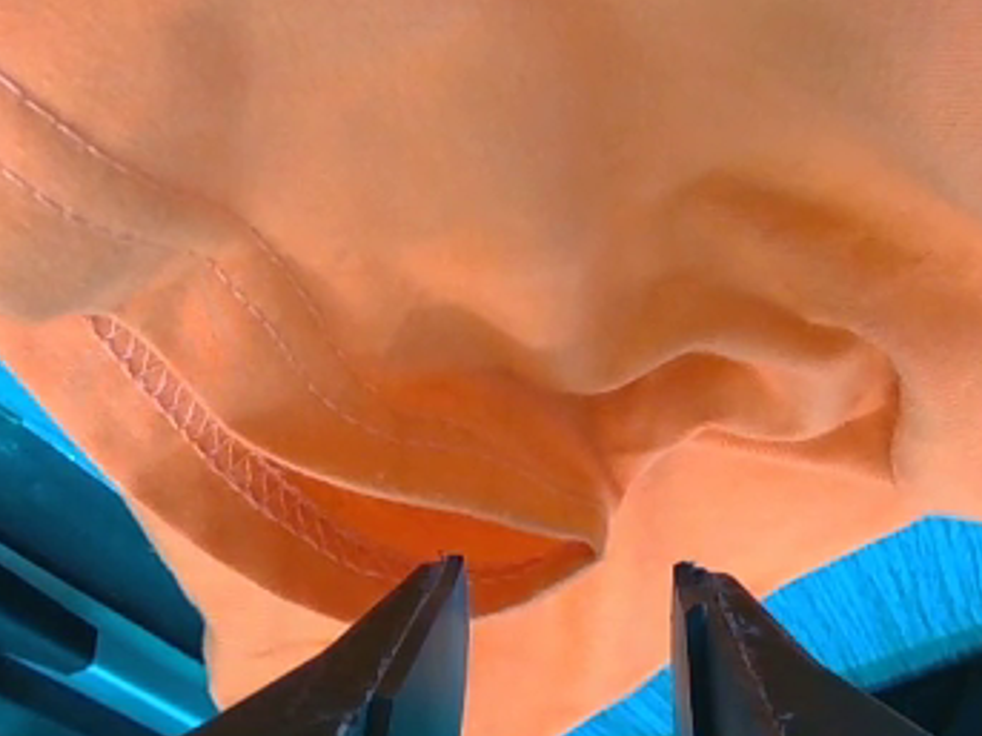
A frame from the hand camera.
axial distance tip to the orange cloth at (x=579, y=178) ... 31 millimeters
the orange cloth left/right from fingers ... right: 1 millimeter
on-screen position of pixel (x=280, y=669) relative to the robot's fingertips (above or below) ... below
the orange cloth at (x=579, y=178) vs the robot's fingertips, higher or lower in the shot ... higher
